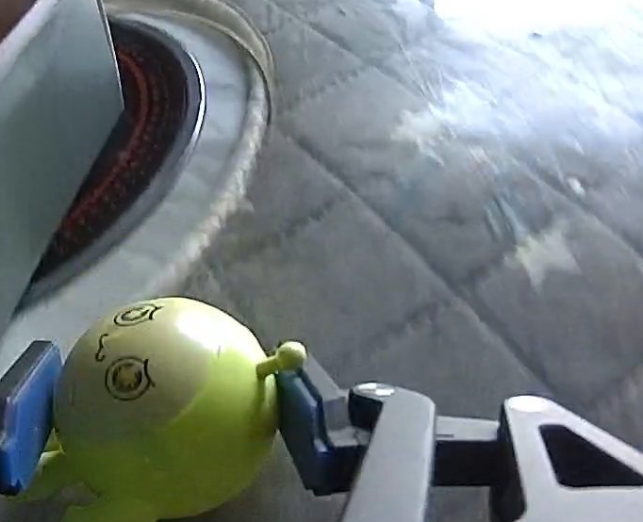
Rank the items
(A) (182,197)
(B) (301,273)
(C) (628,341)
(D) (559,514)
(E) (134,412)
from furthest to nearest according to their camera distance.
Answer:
1. (A) (182,197)
2. (B) (301,273)
3. (C) (628,341)
4. (E) (134,412)
5. (D) (559,514)

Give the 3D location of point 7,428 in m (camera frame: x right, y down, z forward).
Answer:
(-0.044, 0.025, 0.093)

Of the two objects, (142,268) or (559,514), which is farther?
(142,268)

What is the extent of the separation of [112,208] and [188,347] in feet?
0.43

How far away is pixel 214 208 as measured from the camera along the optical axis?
23.1 centimetres

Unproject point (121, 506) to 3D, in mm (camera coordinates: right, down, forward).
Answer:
(-34, 45, 119)

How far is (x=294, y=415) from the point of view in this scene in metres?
0.12

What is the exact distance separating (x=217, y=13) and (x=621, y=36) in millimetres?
191

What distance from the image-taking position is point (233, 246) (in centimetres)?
21.8

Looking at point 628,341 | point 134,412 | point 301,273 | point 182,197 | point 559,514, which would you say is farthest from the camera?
point 182,197

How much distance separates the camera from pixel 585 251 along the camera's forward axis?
202mm

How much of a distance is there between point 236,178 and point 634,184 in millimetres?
137

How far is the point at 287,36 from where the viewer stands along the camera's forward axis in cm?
30.1

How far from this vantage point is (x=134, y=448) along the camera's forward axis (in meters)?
0.11

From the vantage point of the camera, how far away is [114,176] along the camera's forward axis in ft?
0.81

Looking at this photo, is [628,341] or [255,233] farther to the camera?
[255,233]

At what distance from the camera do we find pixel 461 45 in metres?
0.28

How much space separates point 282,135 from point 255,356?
0.14 m

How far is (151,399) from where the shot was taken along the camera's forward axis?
4.53 inches

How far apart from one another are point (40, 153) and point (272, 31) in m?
0.14

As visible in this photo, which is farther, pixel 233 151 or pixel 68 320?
pixel 233 151

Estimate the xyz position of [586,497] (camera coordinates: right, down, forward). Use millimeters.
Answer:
(31, 26, 72)
